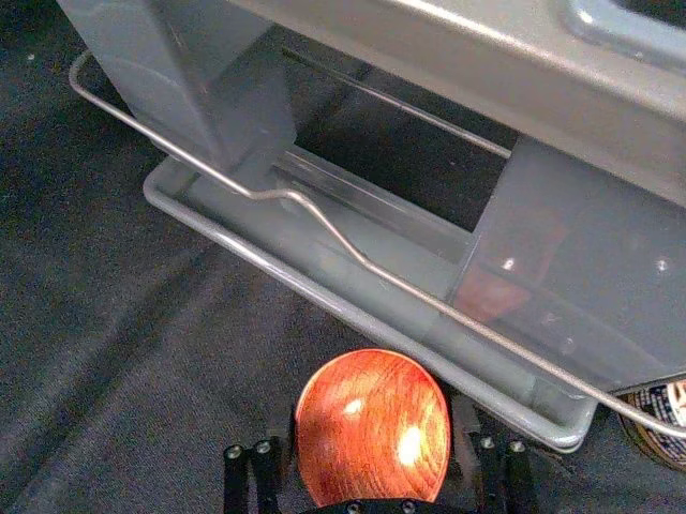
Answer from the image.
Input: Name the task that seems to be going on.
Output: Handling a wooden bowl with a gripper
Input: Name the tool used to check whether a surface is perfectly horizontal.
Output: A spirit level
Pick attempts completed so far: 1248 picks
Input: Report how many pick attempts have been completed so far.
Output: 1248 picks have been completed so far.
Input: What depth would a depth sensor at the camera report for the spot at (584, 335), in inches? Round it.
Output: The distance from the camera to the spot at (584, 335) comes out to 4 in.
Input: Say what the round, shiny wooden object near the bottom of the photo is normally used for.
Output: Holding food or small items
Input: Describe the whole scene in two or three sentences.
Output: A shiny reddish-brown wooden bowl sits at the bottom of the view, between the dark parts of a gripper. Behind it is a grey plastic structure with a shallow tray-like base and a bent metal rod running across it. Everything rests on a dark cloth, and part of a patterned round object shows at the right edge.
